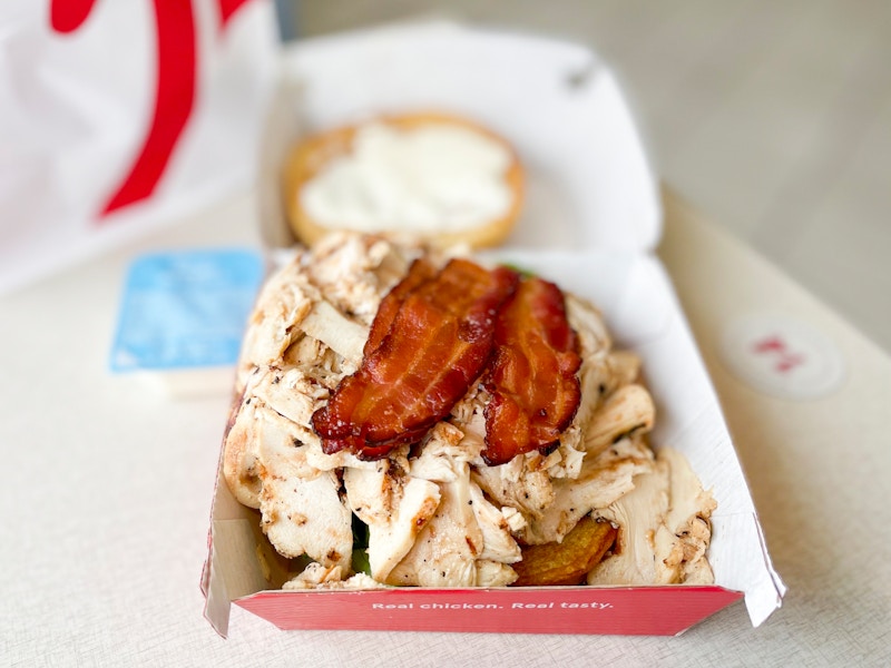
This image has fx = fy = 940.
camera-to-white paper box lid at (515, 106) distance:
0.358 m
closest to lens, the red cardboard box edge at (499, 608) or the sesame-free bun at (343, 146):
the red cardboard box edge
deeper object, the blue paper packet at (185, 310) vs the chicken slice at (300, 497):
the blue paper packet
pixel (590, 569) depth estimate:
0.214 m
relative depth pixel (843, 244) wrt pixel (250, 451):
0.264 m
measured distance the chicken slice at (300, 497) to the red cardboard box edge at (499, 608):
0.050 m
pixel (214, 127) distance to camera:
0.334 m
